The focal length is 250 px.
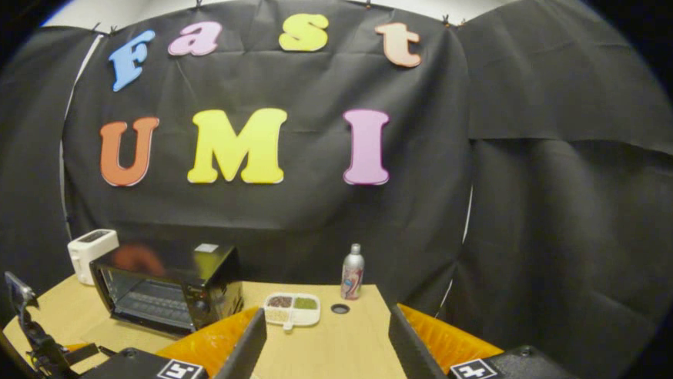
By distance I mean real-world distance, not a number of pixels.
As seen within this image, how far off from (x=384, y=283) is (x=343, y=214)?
0.39 m

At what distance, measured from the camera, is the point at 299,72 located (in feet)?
2.71

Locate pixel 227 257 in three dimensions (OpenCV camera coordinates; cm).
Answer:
(-26.8, 18.6, 54.7)

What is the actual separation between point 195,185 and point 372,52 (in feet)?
2.89

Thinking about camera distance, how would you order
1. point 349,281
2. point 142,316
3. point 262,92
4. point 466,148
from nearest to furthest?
point 142,316
point 349,281
point 262,92
point 466,148

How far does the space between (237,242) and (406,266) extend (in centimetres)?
69.2

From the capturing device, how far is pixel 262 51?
0.79m

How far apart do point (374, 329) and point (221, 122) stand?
2.937 ft

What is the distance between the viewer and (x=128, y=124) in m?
0.70

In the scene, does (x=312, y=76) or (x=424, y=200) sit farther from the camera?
(x=424, y=200)

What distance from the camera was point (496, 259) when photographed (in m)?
0.73

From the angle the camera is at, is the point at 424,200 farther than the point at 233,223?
Yes

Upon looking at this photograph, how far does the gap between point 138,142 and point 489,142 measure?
1.35 m

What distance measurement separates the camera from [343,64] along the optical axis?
838mm

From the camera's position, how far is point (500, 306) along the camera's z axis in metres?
0.64

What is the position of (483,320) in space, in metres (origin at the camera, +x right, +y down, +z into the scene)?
(0.582, 0.547, 0.703)

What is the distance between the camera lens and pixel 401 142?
90.9cm

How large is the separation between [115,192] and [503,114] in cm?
151.6

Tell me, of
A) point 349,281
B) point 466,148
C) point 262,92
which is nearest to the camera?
point 349,281

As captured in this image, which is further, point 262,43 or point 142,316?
point 262,43

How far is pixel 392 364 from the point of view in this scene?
0.40 meters

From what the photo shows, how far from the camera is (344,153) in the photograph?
87.2 cm

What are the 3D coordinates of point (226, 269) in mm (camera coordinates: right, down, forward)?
(-263, 215, 525)
